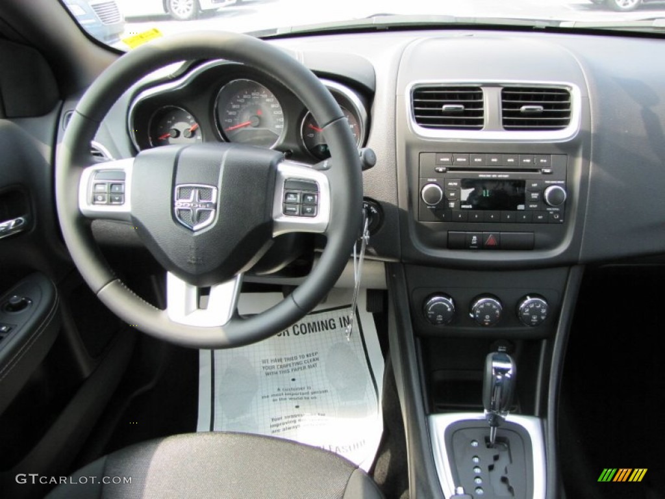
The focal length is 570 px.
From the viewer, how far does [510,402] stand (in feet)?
4.01

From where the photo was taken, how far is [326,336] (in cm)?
176

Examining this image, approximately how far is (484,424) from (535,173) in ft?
1.91

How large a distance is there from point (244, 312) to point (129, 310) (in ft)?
2.75

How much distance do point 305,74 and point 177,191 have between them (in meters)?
0.28

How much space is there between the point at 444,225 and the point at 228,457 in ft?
2.11

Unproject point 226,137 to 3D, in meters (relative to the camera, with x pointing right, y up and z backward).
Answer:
(-0.24, 0.25, -1.29)

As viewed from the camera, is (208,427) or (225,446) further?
(208,427)

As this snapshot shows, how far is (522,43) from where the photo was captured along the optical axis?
1274 mm

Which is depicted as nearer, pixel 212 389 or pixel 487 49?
pixel 487 49

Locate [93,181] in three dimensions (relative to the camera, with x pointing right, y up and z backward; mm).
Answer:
(-415, 118, -989)

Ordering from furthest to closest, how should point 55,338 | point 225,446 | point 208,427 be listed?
point 208,427
point 55,338
point 225,446

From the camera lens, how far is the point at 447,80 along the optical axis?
117cm

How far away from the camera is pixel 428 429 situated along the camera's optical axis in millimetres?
1309

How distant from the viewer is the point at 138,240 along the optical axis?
4.51 ft

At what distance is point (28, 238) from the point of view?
129 cm

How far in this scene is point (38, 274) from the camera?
1.33 meters

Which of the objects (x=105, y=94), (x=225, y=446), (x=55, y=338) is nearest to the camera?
(x=105, y=94)

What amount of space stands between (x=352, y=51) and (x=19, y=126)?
0.78m

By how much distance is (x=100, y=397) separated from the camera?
1.56 metres

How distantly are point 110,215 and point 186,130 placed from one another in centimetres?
39

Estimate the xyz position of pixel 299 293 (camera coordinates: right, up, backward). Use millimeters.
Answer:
(-53, -71, -922)

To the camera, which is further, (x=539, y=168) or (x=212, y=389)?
(x=212, y=389)
